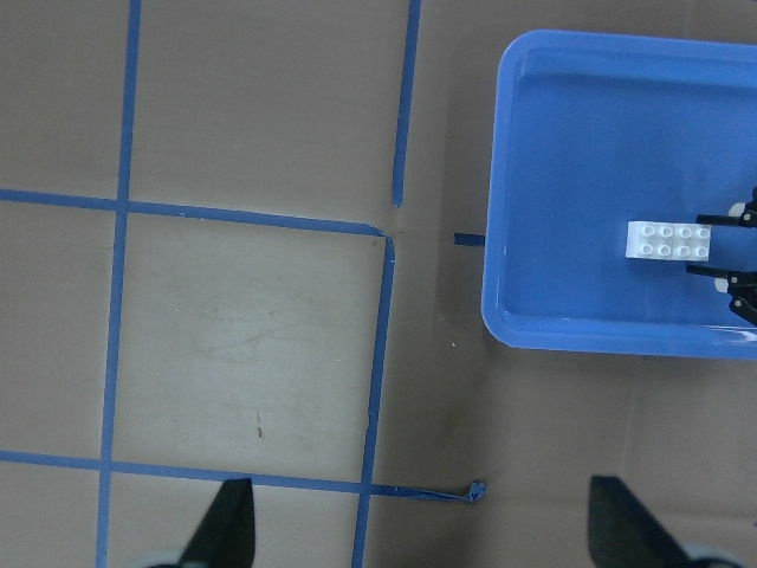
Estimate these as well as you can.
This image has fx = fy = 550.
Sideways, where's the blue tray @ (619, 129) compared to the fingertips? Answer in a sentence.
Lining my fingers up with the blue tray @ (619, 129) takes a sideways move of 7.7 in right.
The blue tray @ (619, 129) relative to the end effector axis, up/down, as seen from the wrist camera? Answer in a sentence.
The TCP, moving up or down in the tool frame to center on the blue tray @ (619, 129), needs to go 6.3 in up.
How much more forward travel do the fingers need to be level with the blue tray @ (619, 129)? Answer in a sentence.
Looking down the gripper's axis, the fingertips are behind the blue tray @ (619, 129) by 13.8 in.
